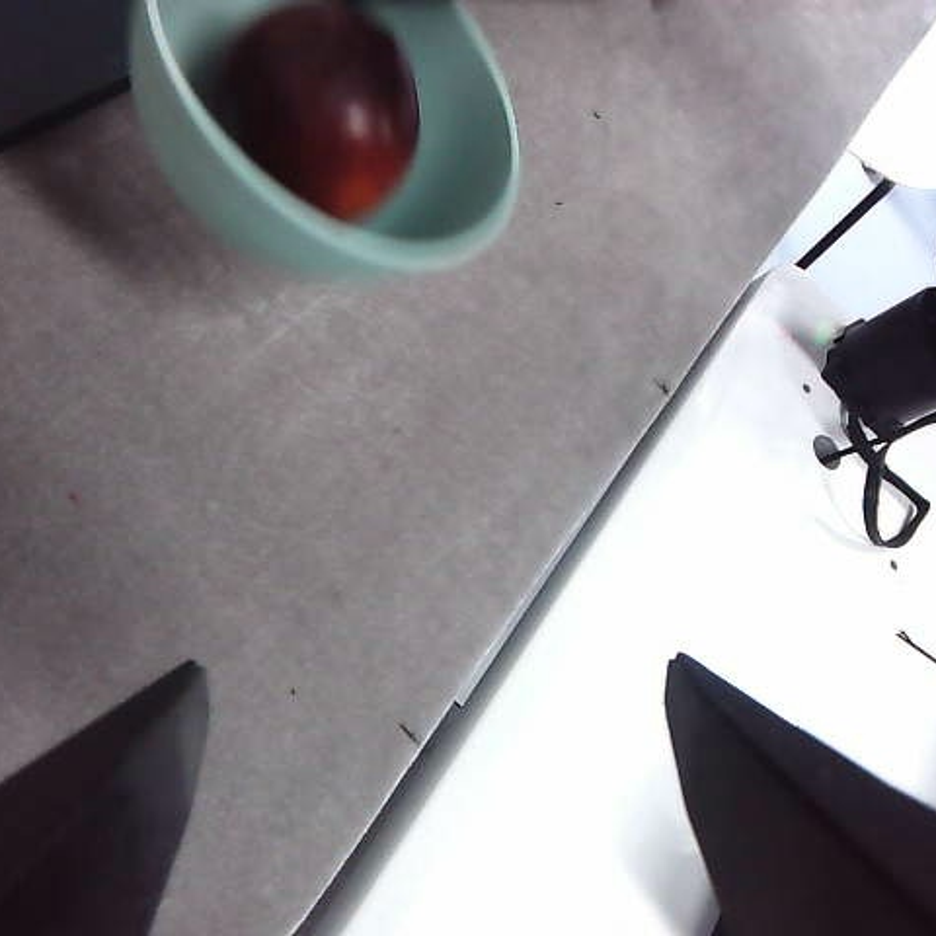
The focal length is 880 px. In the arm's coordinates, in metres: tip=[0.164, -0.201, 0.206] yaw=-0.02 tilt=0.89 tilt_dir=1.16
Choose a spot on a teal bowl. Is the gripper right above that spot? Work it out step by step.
Teal bowl: at (449, 209)
Going straight down, the gripper lands at: (192, 800)
Gap right in the picture ~ 0.053 m
Gap up in the picture ~ 0.190 m
Picture right, in the arm's axes = (cos(yaw), sin(yaw)) = (cos(-0.02), sin(-0.02)) = (1.000, -0.020)
Picture up, in the arm's axes = (-sin(yaw), cos(yaw)) = (0.020, 1.000)
Move = gap right * picture right + gap up * picture up = 0.053 * (1.000, -0.020) + 0.190 * (0.020, 1.000) = (0.057, 0.189) m
Target = tip + move = (0.164, -0.201) + (0.057, 0.189) = (0.221, -0.012) m
Distance to move = sqrt(0.057**2 + 0.189**2) = 0.197 m
Lined up (within 0.02 m)? 0.197 >= 0.02, so no
